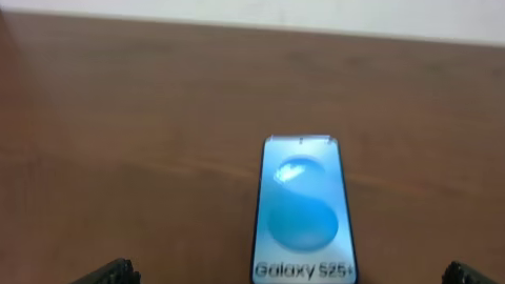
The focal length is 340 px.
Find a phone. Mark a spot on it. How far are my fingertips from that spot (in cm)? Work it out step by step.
Where the fingertips would meet: pixel (289, 280), depth ~ 9.5 cm
Phone: pixel (303, 258), depth ~ 24.2 cm
Ahead = object depth - fingertip depth = 24.2 - 9.5 = 14.7 cm
Right of the fingertips ~ 0.8 cm
Down from the fingertips ~ 3.6 cm
Total distance = sqrt(ahead**2 + right**2 + down**2) = sqrt(14.7**2 + 0.8**2 + 3.6**2) = 15.2 cm
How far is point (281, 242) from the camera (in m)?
0.251
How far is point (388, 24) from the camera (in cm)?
54.9
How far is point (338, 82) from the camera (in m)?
0.442
